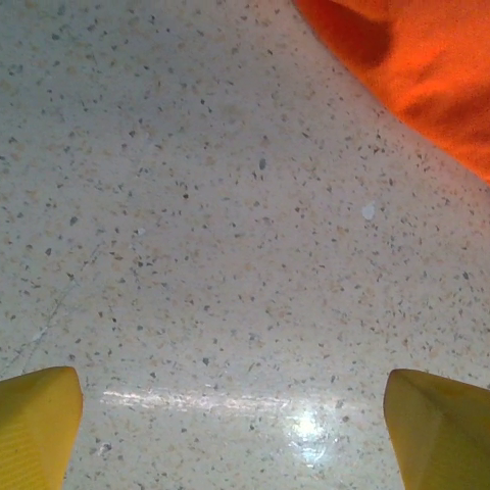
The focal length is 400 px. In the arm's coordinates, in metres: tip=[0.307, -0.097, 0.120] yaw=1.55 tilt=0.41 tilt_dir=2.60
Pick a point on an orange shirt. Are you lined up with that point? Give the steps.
Orange shirt: pixel (450, 92)
Spot straight below the gripper: (186, 287)
Gap right in the image ≈ 0.124 m
Gap up in the image ≈ 0.094 m
Image right, in the arm's axes = (cos(yaw), sin(yaw)) = (cos(1.55), sin(1.55)) = (0.021, 1.000)
Image up, in the arm's axes = (-sin(yaw), cos(yaw)) = (-1.000, 0.021)
Move = gap right * image right + gap up * image up = 0.124 * (0.021, 1.000) + 0.094 * (-1.000, 0.021) = (-0.091, 0.126) m
New position = tip + move = (0.307, -0.097) + (-0.091, 0.126) = (0.216, 0.029) m
Distance to move = sqrt((-0.091)^2 + 0.126^2) = 0.155 m
Lined up (within 0.02 m)? 0.155 >= 0.02, so no
